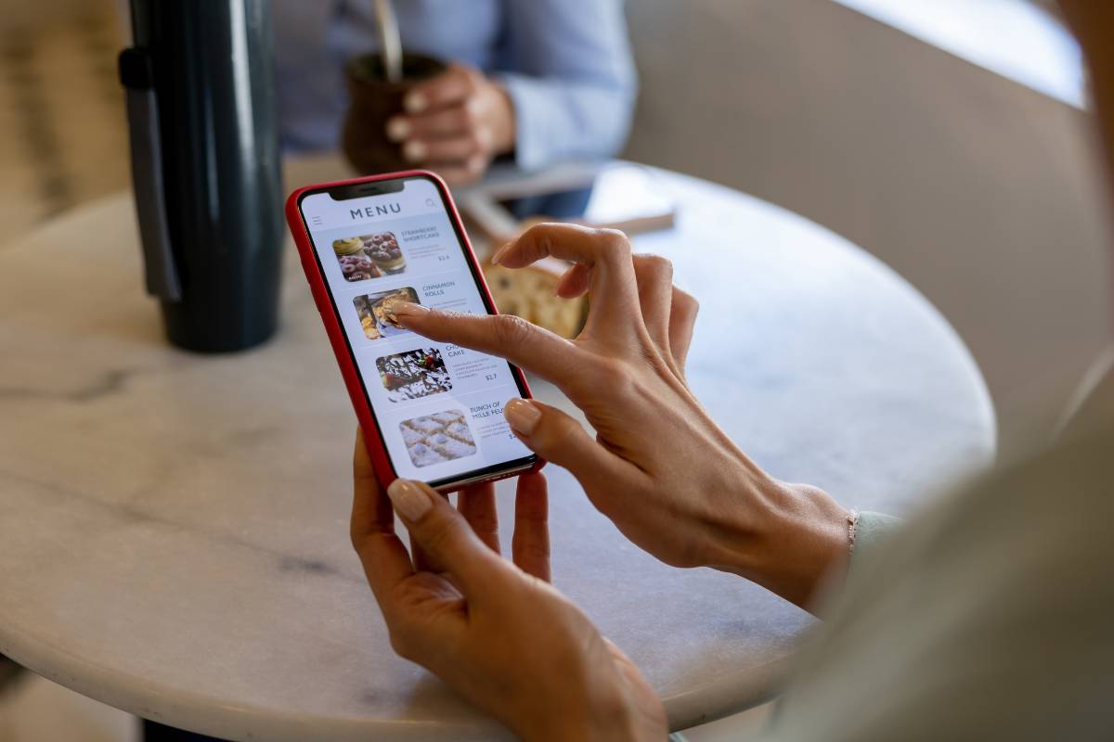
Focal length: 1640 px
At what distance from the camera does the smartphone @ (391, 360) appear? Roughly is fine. 76 cm
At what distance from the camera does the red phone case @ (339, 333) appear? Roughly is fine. 75 cm
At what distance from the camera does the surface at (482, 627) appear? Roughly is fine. 65 cm
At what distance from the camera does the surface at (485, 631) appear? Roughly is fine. 65 cm
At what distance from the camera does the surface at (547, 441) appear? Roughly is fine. 68 cm
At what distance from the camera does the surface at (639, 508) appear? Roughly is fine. 69 cm
